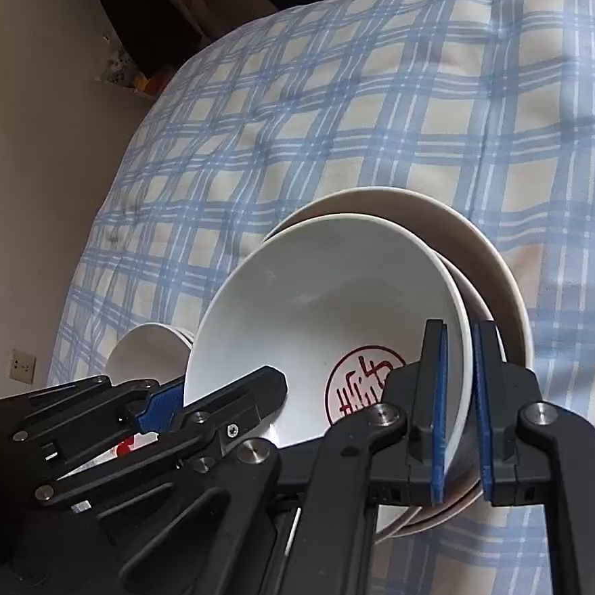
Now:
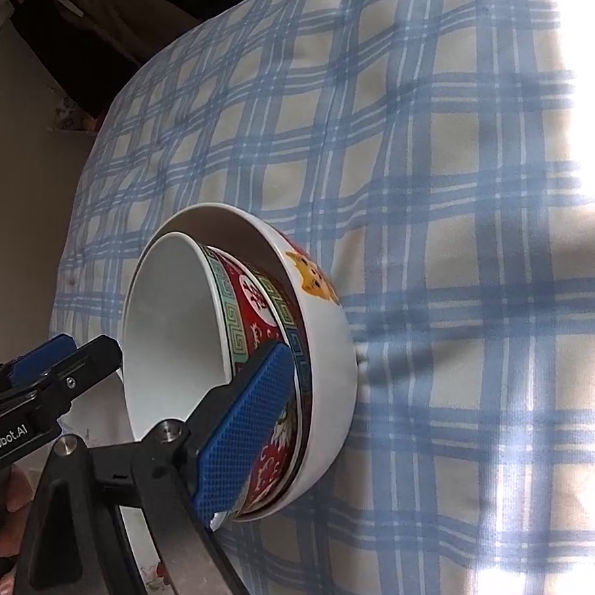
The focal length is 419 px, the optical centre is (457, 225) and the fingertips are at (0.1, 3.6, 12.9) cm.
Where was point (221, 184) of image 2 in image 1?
[353, 171]
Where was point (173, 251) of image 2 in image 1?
[351, 232]
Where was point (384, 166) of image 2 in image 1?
[565, 190]
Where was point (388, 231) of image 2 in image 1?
[567, 251]
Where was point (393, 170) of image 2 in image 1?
[574, 196]
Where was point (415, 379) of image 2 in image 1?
[571, 396]
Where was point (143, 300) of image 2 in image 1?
[275, 274]
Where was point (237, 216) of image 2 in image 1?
[436, 207]
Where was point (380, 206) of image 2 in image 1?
[561, 227]
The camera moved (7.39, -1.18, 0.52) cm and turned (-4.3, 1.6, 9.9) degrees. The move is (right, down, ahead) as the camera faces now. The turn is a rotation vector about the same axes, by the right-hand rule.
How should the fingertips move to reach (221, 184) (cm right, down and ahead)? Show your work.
Same point in image 1: (353, 171)
Lens distortion: too large to triangulate
Estimated depth ≈ 23.5 cm
Right of the camera ≈ -15.0 cm
Down from the camera ≈ -2.6 cm
From the fingertips = (right, down, depth) - fingertips = (-15.0, -2.6, 23.5) - (0.1, 3.6, 12.9) = (-15.1, -6.2, 10.6) cm
Between the fingers? no
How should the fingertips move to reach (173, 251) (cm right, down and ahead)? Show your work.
Same point in image 1: (351, 232)
Lens distortion: too large to triangulate
Estimated depth ≈ 14.6 cm
Right of the camera ≈ -11.9 cm
Down from the camera ≈ 1.1 cm
From the fingertips = (right, down, depth) - fingertips = (-11.9, 1.1, 14.6) - (0.1, 3.6, 12.9) = (-12.0, -2.5, 1.7) cm
Between the fingers? no
